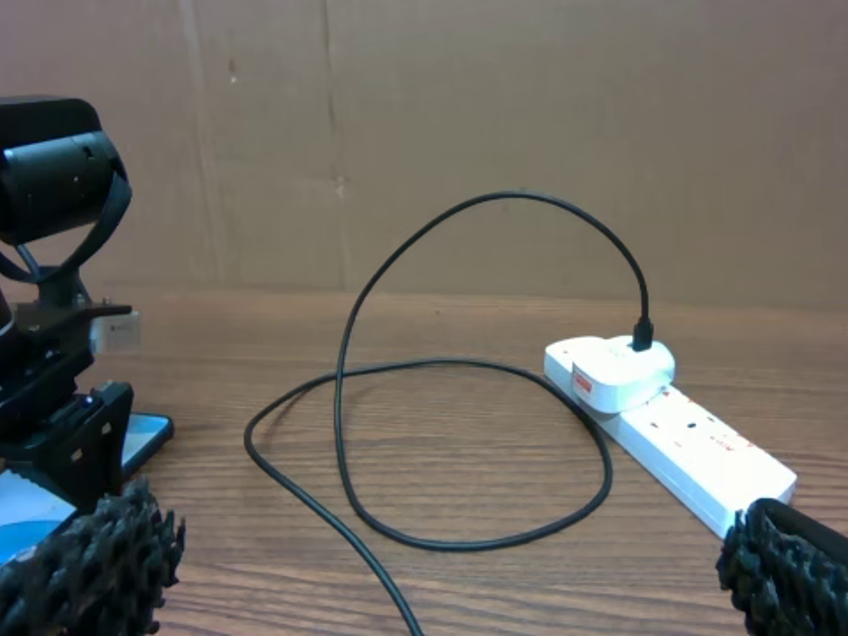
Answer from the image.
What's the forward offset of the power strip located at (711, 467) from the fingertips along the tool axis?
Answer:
202 millimeters
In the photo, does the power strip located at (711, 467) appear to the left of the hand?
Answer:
no
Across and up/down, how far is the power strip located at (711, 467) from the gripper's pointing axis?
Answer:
right 145 millimeters and down 153 millimeters
